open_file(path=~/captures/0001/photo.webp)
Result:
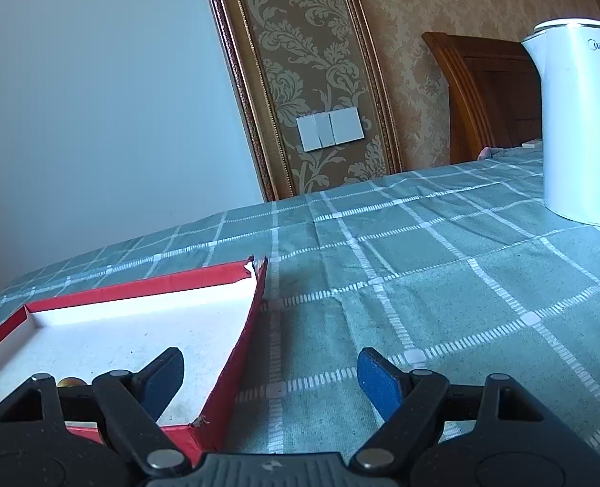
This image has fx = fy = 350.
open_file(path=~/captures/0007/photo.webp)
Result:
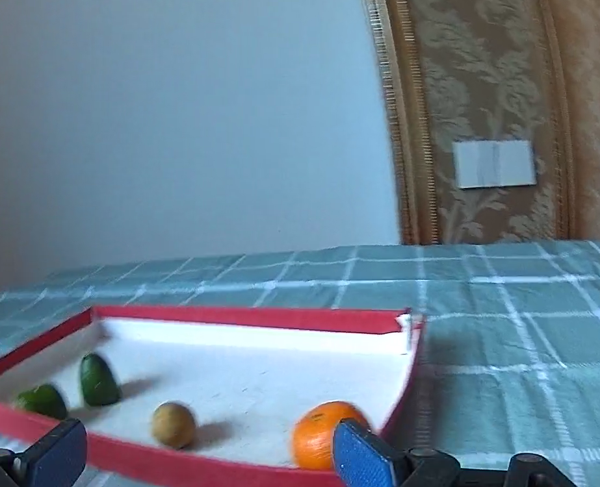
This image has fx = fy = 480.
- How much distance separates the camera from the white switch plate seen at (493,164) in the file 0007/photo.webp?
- about 90.1 centimeters
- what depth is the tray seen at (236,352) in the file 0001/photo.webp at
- about 20.0 centimeters
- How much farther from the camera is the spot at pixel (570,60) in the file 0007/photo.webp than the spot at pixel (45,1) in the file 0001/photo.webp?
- 31.7 centimeters
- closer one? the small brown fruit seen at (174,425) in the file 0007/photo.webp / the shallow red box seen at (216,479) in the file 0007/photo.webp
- the shallow red box
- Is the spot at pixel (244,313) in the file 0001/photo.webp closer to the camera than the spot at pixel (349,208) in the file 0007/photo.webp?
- yes
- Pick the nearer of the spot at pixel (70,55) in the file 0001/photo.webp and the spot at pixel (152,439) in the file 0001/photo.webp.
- the spot at pixel (152,439) in the file 0001/photo.webp
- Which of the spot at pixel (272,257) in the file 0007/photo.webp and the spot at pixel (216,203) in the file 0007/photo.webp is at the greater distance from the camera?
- the spot at pixel (216,203) in the file 0007/photo.webp
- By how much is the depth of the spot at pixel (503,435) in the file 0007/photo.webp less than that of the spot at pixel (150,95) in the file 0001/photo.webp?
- 52.5 centimeters
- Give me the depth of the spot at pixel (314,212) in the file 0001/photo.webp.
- about 53.0 centimeters
